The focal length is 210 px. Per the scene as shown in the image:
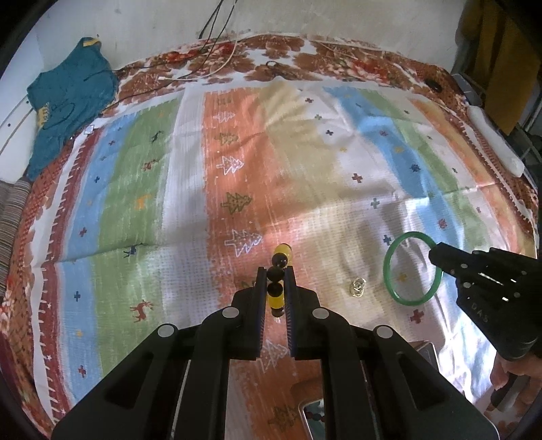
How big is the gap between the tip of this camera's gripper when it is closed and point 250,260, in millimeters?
110

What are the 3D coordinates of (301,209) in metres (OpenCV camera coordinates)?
(0.034, -0.017, 0.262)

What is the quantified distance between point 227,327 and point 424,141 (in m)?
0.566

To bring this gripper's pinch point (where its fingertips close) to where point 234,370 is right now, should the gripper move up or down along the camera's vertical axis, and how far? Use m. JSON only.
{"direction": "down", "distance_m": 0.115}

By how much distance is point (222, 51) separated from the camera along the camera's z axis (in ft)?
1.739

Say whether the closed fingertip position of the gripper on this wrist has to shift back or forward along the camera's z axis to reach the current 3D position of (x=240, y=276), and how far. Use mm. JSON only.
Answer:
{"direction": "forward", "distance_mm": 97}

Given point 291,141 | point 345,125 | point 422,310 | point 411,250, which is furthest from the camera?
point 345,125

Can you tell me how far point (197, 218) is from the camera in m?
0.261

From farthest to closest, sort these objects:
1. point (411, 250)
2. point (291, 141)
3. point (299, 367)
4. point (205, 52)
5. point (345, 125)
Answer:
point (205, 52), point (345, 125), point (291, 141), point (411, 250), point (299, 367)

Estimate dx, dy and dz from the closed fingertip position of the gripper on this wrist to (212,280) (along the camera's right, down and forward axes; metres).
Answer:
(-0.070, 0.029, 0.092)

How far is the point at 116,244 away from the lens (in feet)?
0.751

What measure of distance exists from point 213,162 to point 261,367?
0.287 m

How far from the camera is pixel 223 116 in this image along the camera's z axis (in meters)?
0.365

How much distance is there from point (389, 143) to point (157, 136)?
1.542ft

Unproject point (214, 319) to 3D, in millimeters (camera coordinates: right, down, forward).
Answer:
(-23, 37, 72)

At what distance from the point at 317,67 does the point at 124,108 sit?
60.5 centimetres

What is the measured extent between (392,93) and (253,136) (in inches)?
21.29

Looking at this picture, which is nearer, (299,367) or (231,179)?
(299,367)

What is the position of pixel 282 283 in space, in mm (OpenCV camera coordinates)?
(4, 34, 115)

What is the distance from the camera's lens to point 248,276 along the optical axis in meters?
0.229

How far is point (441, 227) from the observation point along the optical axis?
273 millimetres

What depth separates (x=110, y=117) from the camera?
39.1cm

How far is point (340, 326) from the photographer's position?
68mm

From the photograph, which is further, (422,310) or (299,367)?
(422,310)

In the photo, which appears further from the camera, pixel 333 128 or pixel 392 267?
pixel 333 128

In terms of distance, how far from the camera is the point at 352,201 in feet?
0.881

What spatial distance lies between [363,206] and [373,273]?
3.68 inches
